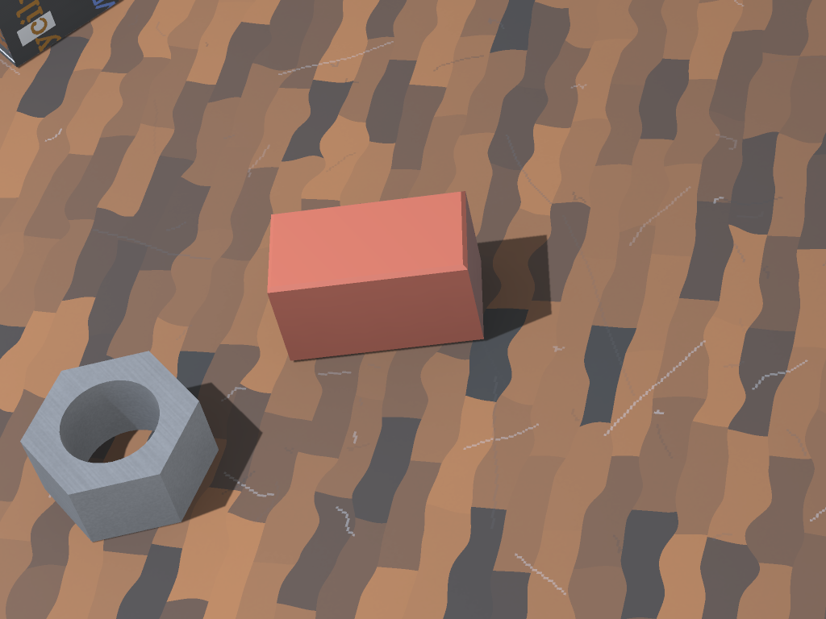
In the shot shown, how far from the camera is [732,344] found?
0.53 metres

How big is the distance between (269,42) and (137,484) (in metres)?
0.17

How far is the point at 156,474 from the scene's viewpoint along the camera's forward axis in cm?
51.2

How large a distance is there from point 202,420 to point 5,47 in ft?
0.55

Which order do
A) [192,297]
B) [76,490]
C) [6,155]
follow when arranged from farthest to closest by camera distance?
[6,155], [192,297], [76,490]

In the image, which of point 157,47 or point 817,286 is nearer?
point 817,286

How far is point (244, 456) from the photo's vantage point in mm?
537

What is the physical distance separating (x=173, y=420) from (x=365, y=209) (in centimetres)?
7.2

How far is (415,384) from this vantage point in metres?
0.54

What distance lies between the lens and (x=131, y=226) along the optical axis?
594 mm

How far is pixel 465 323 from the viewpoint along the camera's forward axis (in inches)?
21.32

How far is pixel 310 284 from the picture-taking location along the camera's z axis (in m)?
0.53

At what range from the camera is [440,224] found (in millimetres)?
536

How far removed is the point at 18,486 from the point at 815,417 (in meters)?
0.20

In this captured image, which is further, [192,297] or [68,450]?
[192,297]

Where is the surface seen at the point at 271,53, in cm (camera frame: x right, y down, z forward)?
(-4.1, -7.4, 62.9)

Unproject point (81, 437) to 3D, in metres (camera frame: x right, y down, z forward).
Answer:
(-0.082, 0.032, 0.539)
